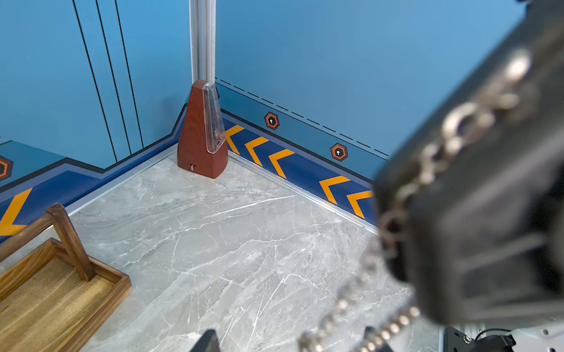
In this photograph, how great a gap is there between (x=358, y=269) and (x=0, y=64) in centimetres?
65.6

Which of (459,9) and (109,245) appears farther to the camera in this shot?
(109,245)

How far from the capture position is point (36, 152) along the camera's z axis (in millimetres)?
479

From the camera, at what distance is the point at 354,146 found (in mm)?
636

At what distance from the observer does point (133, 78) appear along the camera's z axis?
23.31 inches

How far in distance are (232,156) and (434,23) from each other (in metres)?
0.53

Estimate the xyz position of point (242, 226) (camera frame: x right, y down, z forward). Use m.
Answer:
(-0.084, 0.103, 0.574)

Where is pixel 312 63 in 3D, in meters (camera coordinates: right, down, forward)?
(0.069, -0.231, 0.599)

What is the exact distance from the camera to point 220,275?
0.48 meters

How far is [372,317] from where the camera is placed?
0.47 meters

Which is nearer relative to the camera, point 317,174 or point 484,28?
point 484,28

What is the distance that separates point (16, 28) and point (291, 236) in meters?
0.54

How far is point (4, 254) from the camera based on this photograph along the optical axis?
11.97 inches

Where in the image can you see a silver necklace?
(332, 321)

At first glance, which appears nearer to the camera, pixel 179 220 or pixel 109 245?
pixel 109 245

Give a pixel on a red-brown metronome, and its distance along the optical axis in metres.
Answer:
[201, 134], 0.618 metres

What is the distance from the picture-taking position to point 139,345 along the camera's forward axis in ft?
1.25

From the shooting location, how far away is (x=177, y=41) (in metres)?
0.66

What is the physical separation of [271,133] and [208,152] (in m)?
0.19
